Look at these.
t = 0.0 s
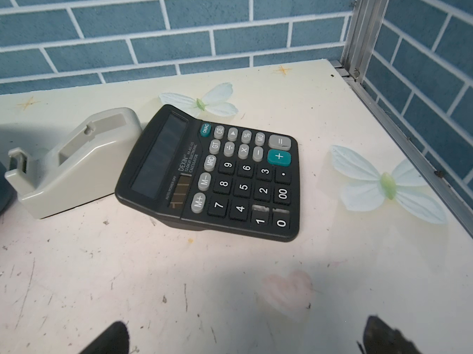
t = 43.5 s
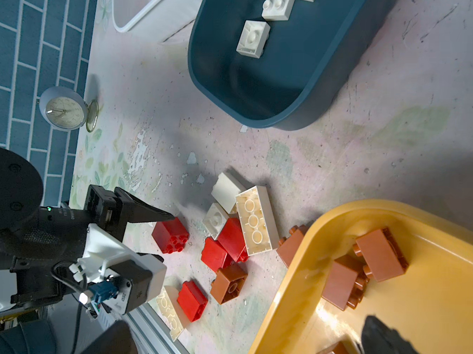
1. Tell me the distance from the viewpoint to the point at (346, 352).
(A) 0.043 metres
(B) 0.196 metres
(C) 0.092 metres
B
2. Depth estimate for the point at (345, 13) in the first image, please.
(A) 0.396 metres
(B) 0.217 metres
A
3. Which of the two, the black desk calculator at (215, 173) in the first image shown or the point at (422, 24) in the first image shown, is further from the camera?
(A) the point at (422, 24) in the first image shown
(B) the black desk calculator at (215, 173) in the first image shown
A
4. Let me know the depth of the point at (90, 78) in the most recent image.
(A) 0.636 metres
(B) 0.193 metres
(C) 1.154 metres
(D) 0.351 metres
A
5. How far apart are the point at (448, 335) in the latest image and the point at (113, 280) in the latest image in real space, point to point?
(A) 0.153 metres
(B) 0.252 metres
B
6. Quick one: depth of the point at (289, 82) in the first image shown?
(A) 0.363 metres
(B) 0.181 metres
A
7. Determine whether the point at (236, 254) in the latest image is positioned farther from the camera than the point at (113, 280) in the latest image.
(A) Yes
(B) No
A
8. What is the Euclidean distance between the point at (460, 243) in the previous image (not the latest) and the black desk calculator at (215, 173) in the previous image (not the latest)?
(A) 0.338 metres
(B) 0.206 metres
B
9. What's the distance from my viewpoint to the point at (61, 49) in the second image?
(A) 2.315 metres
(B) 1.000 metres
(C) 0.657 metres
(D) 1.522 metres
C
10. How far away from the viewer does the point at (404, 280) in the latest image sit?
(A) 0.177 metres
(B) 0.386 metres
A
